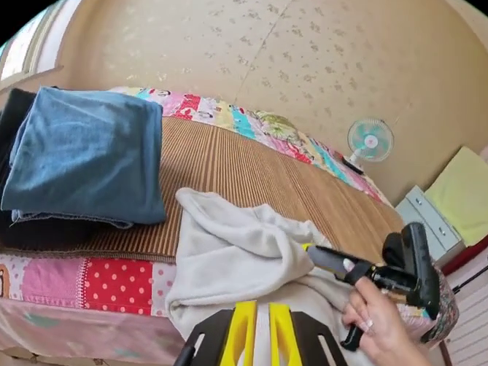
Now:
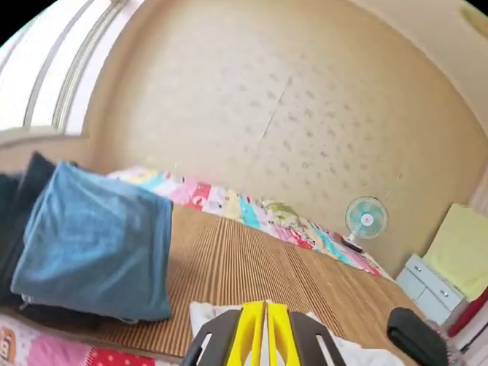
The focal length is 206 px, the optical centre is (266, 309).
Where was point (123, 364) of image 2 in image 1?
[120, 270]
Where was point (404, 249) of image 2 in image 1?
[407, 180]
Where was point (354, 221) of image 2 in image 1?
[357, 141]
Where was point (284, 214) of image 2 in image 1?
[282, 127]
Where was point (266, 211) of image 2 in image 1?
[262, 122]
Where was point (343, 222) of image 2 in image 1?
[345, 140]
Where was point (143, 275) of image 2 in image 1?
[136, 177]
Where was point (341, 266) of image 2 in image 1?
[340, 184]
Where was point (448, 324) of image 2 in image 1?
[443, 261]
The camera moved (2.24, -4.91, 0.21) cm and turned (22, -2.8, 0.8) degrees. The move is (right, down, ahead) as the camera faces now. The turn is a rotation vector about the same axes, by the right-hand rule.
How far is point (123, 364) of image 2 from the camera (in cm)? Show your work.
Same point in image 1: (120, 270)
Lens distortion: too large to triangulate
Estimated depth ≈ 35.2 cm
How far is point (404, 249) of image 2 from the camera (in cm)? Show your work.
Same point in image 1: (407, 180)
Lens distortion: too large to triangulate
Estimated depth ≈ 269.4 cm
